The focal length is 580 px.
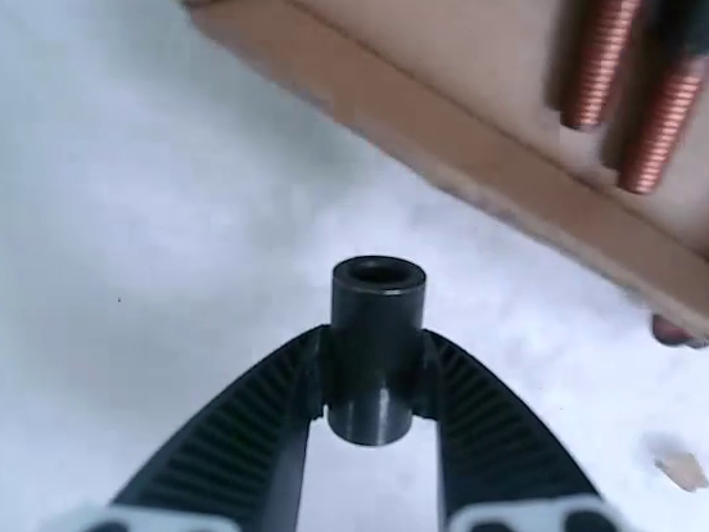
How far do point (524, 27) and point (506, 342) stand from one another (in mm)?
95

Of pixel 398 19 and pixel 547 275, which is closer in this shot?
pixel 398 19

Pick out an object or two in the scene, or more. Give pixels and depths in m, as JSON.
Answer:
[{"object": "cardboard box", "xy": [479, 176], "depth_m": 0.107}, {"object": "black sleeve", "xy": [378, 302], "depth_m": 0.114}]

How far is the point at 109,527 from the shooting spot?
0.077 m

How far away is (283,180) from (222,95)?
0.084 ft

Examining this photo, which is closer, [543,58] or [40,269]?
[543,58]

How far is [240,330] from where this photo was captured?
18.1 cm

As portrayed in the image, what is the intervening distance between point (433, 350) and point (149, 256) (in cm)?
8.9

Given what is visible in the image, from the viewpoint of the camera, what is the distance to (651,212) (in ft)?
0.473

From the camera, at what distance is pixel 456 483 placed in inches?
3.40

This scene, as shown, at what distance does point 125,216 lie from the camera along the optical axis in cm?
16.2

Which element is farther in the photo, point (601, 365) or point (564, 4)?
point (601, 365)

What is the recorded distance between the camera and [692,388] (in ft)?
0.616

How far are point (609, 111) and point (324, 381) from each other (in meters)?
0.088

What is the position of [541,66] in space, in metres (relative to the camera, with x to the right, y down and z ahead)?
(0.042, -0.045, 0.128)

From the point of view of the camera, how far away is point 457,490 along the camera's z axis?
85 millimetres

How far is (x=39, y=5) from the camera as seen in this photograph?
13.4 centimetres

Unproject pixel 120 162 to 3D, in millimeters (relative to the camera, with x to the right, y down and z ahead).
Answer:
(-60, -27, 154)
